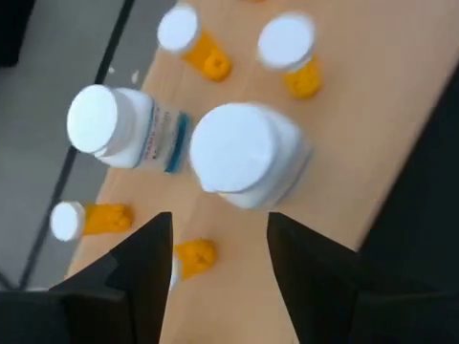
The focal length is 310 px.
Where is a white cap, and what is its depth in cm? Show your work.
Location: (234, 141)
Edge pixels: (192, 164), (273, 131)
Size in the image = sqrt((273 - 192)**2 + (164 - 131)**2) = 87 px
True size ~ 3.6 cm
Depth = focal length * true size / size in the image = 310 * 3.6 / 87 = 12.8 cm
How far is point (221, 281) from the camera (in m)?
0.206
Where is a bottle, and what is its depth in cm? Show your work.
Location: (125, 129)
Edge pixels: (119, 167), (134, 91)
Size in the image = sqrt((134 - 119)**2 + (167 - 91)**2) = 77 px
True size ~ 4.5 cm
Depth = focal length * true size / size in the image = 310 * 4.5 / 77 = 18.1 cm
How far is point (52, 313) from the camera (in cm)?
3.6
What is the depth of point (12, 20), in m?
1.851
